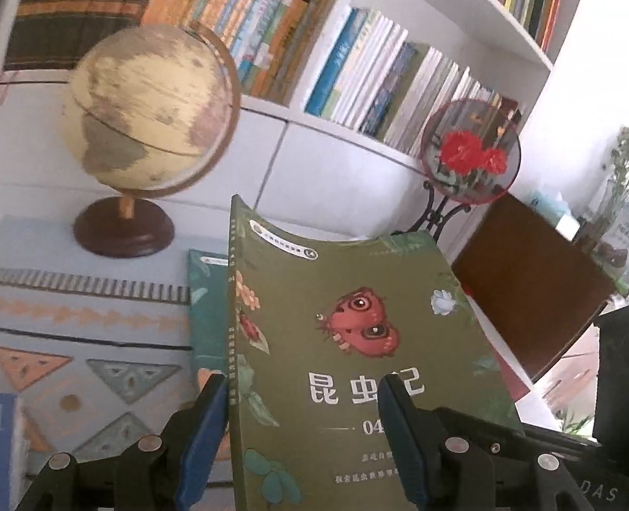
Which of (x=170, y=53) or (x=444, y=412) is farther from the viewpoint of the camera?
(x=170, y=53)

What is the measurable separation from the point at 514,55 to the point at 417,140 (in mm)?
423

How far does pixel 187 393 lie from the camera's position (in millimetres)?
240

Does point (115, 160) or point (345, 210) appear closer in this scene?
point (115, 160)

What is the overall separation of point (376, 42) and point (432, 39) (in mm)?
287

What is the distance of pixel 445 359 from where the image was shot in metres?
0.17

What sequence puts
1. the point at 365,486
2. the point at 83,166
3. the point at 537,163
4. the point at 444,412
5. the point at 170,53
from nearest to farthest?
the point at 365,486, the point at 444,412, the point at 170,53, the point at 83,166, the point at 537,163

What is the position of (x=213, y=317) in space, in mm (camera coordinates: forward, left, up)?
(318, 103, -62)

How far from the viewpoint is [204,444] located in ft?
0.25

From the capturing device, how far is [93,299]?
27.1 centimetres

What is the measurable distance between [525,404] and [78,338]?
2.043ft

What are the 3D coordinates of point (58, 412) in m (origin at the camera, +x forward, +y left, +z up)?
(0.167, 0.196, -0.112)

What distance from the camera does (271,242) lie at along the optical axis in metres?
0.21

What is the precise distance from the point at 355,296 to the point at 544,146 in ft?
2.55

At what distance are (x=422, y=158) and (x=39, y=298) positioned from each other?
0.62 m

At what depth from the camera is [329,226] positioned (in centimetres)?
63.1

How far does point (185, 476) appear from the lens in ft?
0.20

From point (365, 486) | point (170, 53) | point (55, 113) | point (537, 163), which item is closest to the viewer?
point (365, 486)

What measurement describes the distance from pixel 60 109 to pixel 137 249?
0.878ft

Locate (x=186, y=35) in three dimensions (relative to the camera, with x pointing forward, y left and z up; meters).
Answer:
(0.256, 0.124, 0.228)

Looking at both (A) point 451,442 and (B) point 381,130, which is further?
(B) point 381,130

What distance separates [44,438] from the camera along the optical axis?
0.14 metres

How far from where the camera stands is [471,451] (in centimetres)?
6.7
